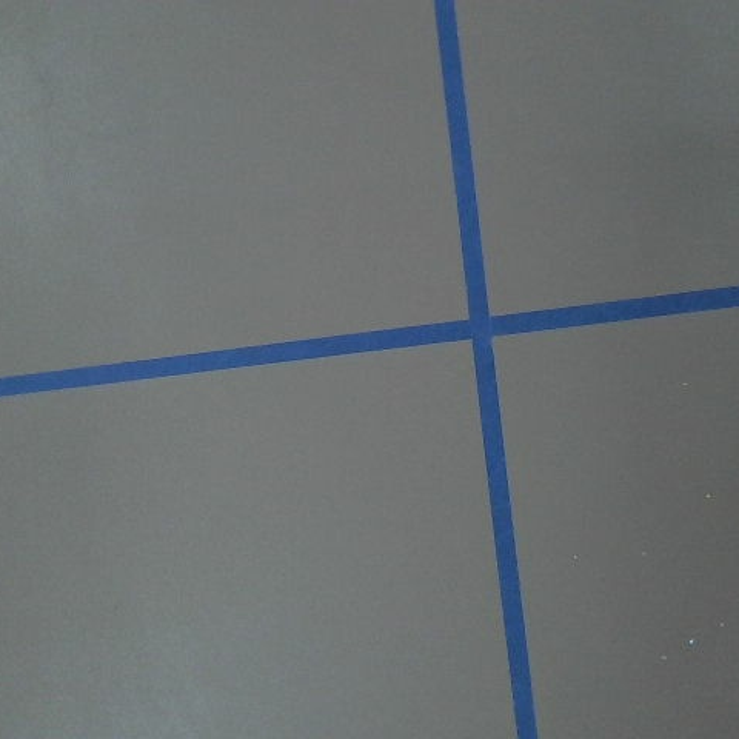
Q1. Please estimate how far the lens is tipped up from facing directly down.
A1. about 7°

